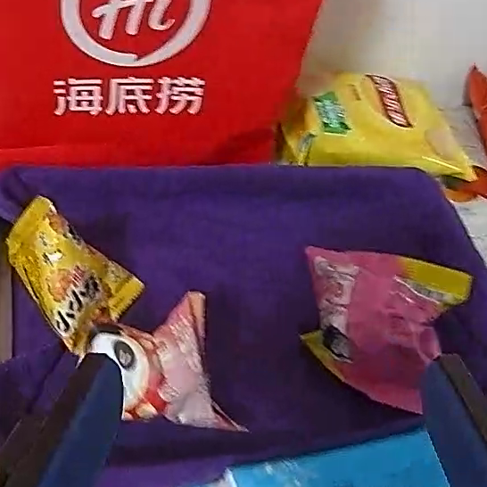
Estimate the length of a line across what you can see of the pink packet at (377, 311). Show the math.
Real size ≈ 8.7 cm
Edge pixels: (355, 390), (393, 254)
Size in pixels = √((393 - 355)² + (390 - 254)²) = 141 px
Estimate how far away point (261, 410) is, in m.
0.306
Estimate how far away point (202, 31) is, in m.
0.312
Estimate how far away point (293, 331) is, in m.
0.348
